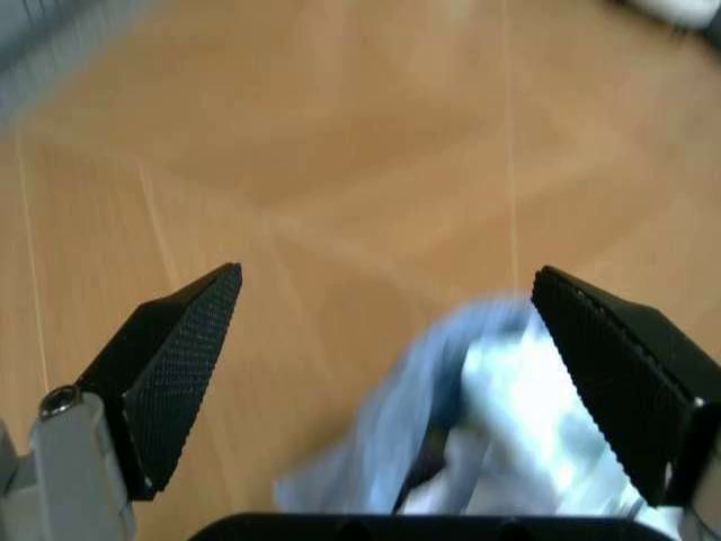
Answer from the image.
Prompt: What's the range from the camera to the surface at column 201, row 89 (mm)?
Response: 583

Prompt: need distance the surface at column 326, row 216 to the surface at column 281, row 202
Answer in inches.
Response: 2.5

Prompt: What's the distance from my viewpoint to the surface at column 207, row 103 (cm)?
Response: 57.0

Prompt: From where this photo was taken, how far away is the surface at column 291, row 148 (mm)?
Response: 548

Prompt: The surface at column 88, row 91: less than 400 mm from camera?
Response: No.

